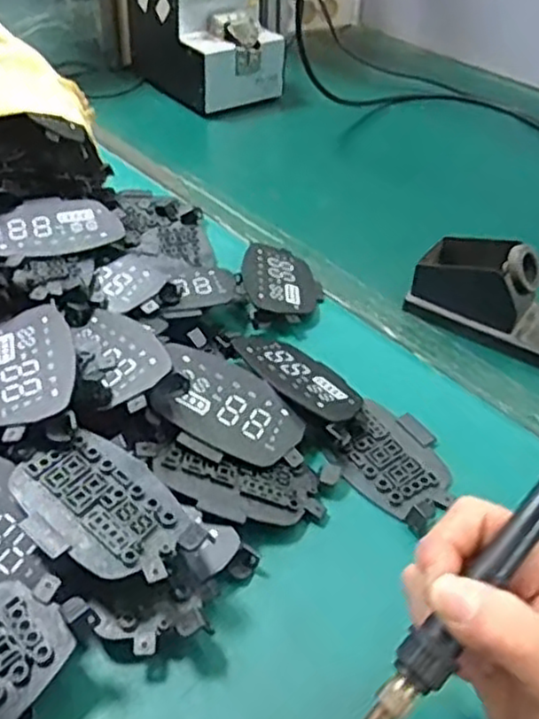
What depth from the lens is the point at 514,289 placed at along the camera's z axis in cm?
53.4

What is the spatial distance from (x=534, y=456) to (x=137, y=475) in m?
0.254

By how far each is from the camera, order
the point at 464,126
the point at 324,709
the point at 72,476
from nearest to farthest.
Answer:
the point at 324,709
the point at 72,476
the point at 464,126

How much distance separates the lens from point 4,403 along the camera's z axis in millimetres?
406

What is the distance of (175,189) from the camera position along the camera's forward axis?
0.730 metres

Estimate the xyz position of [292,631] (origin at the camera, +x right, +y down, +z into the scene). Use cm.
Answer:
(1.2, 14.0, 37.4)

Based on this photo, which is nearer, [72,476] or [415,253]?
[72,476]

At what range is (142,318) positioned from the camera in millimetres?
505

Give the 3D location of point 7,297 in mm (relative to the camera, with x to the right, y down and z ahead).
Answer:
(-184, -44, 502)

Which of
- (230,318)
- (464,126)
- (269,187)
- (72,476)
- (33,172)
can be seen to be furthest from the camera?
(464,126)

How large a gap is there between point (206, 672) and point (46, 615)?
8.2 cm

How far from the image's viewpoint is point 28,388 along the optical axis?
41.3cm

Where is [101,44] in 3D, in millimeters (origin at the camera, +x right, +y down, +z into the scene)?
(-243, -456, 1010)

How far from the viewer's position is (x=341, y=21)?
45.64 inches

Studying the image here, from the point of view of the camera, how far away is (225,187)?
2.453ft

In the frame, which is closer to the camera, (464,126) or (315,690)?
(315,690)

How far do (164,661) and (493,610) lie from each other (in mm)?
179

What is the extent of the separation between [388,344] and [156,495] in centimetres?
24.4

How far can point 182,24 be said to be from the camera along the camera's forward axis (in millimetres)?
844

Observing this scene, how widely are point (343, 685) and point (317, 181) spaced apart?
559mm

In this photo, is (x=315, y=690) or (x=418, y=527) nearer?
(x=315, y=690)

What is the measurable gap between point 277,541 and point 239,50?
65.6 cm

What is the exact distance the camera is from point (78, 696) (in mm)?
346
